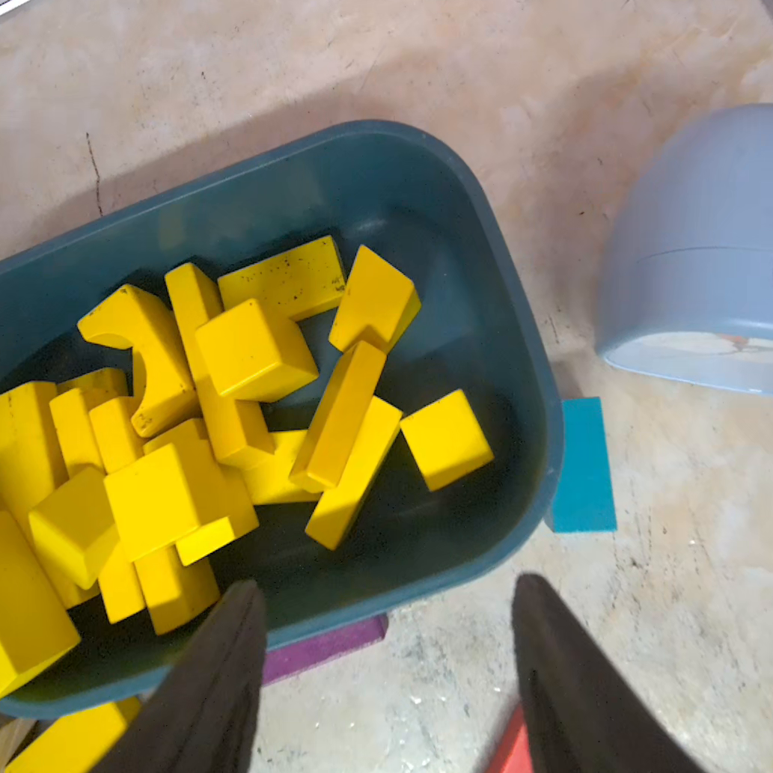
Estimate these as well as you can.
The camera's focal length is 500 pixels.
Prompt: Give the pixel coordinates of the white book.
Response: No white book in view, so I can't say.

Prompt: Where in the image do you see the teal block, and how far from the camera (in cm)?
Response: [581, 462], 20.8 cm

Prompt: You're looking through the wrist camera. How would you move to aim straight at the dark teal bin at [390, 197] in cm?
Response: 0.1 cm right / 3.8 cm up

